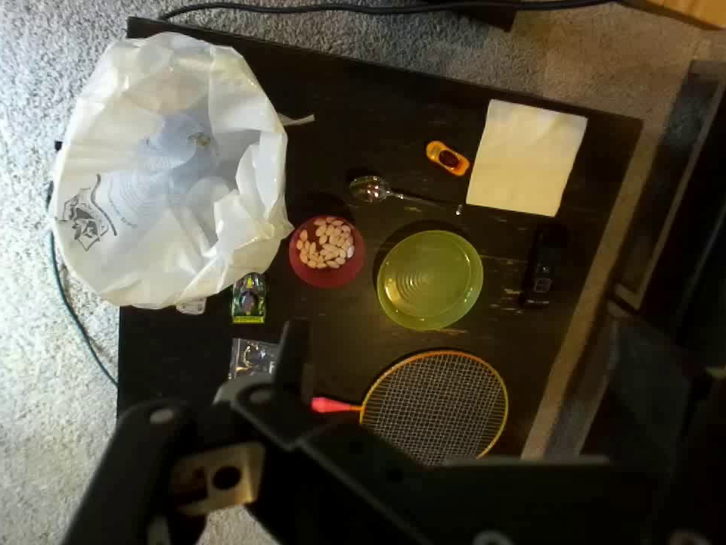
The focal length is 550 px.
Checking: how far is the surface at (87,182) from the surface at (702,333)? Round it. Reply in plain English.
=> The vector from the surface at (87,182) to the surface at (702,333) has a length of 117cm.
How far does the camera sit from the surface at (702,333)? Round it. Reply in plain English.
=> In this image, the depth of the surface at (702,333) is roughly 116cm.
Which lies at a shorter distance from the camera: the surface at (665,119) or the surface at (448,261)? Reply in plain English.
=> Of the surface at (665,119) and the surface at (448,261), nearest the camera position is the surface at (448,261).
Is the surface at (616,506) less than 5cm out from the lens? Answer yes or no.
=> no
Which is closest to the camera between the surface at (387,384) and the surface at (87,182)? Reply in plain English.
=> Comparing how far the surface at (387,384) and the surface at (87,182) are from the camera, the nearer is the surface at (87,182).
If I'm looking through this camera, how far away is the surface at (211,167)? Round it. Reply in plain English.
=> Measured from the camera, the surface at (211,167) is 73cm away.
